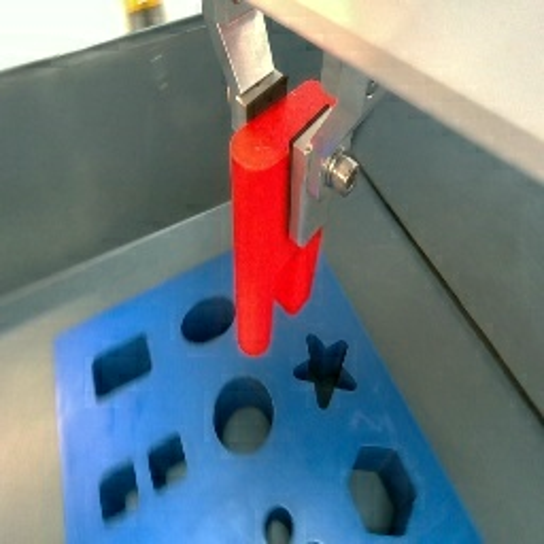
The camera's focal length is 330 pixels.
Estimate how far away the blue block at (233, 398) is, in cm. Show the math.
Physical size ≈ 25.0 cm
Edge pixels: (58, 398), (400, 398)
Size in pixels = 400 - 58 = 342 px
Depth = focal length · physical size / size in pixels = 330 · 25.0 / 342 = 24.1 cm
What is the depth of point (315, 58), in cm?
36.8
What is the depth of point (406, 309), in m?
0.33
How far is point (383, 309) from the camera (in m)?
0.33
